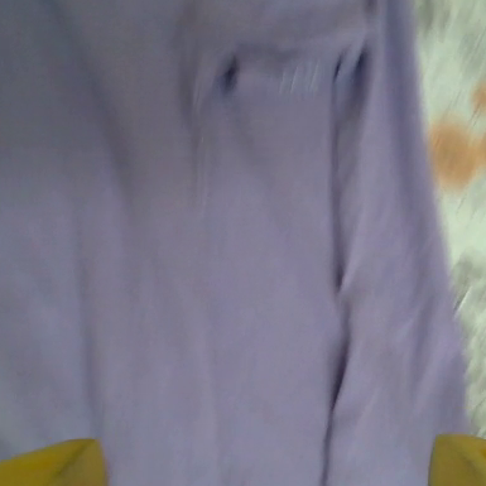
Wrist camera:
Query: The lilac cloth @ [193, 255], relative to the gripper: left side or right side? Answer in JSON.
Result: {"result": "left"}
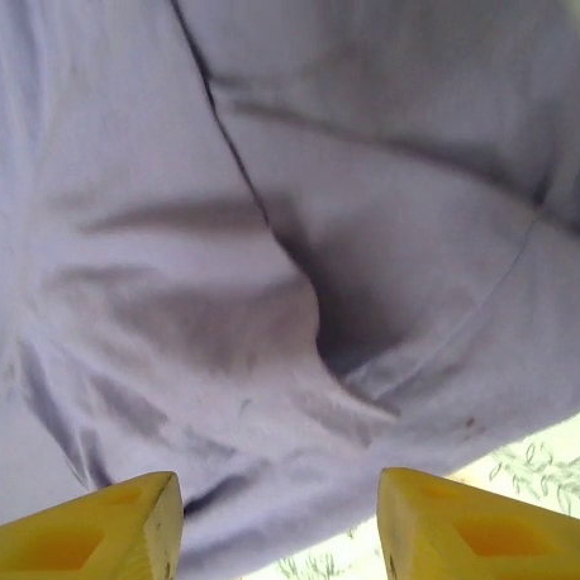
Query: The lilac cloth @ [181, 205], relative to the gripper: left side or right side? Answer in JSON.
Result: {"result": "left"}
